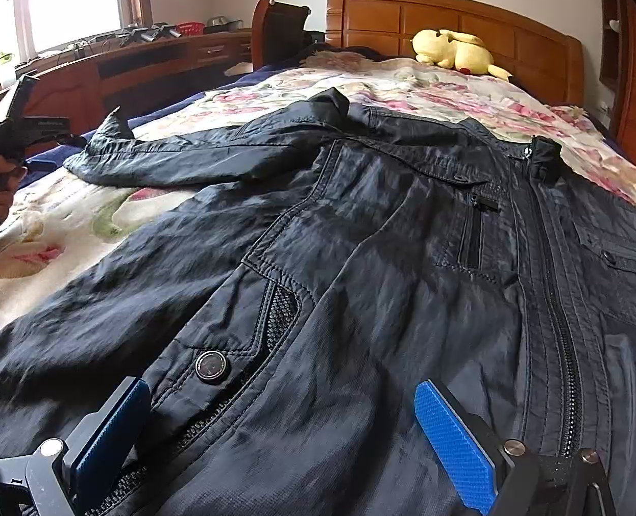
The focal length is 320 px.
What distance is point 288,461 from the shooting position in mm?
88

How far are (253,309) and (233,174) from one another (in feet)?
0.469

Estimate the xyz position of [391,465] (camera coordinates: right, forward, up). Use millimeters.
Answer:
(27, 90, -70)

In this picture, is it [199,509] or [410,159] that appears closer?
[199,509]

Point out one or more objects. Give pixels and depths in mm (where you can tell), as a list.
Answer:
- wooden headboard (453, 14)
- outstretched sleeve (182, 160)
- hem pocket (244, 351): 121 mm
- dark jacket (387, 275): 160 mm

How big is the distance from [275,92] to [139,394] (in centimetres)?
73.9

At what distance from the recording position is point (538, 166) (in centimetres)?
32.8

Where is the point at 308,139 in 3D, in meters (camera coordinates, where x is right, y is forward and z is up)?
(-0.007, 0.280, 0.110)

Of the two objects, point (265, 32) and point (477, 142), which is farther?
point (265, 32)

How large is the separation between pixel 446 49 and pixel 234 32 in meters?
1.056

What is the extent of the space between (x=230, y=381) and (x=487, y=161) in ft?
1.186

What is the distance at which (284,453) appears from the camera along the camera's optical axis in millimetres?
91

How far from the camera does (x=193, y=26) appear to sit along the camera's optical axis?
47.91 inches

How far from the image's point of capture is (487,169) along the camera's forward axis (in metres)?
0.313

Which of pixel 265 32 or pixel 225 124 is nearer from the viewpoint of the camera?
pixel 225 124

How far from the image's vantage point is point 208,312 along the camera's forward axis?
0.438 feet

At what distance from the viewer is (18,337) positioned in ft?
0.336

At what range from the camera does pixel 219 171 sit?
0.816 ft
